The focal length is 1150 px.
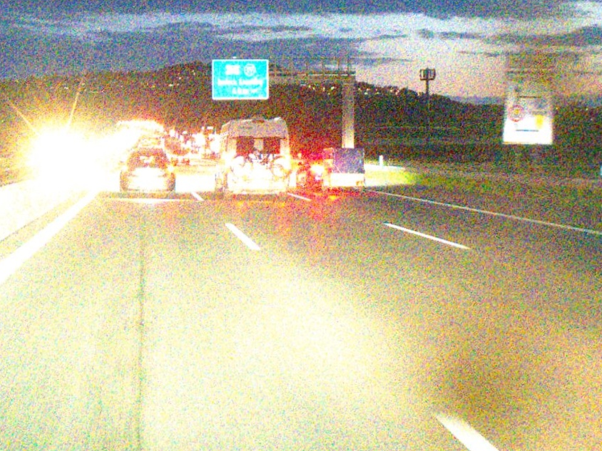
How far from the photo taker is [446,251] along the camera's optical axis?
18.8 metres

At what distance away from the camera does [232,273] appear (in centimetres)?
1470

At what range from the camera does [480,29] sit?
151 ft

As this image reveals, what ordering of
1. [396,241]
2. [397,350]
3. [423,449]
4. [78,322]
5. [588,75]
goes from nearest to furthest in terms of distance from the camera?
[423,449]
[397,350]
[78,322]
[396,241]
[588,75]

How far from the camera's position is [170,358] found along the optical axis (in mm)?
8591

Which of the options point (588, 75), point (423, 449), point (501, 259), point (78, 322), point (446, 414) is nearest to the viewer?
point (423, 449)

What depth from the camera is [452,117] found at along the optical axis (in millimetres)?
46483

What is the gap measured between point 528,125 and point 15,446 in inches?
1644

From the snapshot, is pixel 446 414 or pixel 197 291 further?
pixel 197 291

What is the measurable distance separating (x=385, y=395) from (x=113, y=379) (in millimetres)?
1840

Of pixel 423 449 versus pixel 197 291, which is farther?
pixel 197 291

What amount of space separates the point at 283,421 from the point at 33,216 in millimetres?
17681

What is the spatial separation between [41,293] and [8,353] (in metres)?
3.74

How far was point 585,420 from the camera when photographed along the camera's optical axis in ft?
23.3

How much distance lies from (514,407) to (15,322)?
15.4 feet

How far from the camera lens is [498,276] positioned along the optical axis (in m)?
15.0

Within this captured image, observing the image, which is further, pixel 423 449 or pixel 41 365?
pixel 41 365

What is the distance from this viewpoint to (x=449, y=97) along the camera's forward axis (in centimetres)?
4620

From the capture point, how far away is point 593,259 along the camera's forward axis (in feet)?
58.6

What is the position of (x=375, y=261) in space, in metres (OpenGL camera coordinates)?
(1.06, -0.50, -16.88)

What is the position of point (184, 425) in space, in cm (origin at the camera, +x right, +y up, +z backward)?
(-66, -107, -654)

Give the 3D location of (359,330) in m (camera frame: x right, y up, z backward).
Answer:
(0.51, -0.87, -10.31)

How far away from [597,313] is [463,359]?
10.2 ft
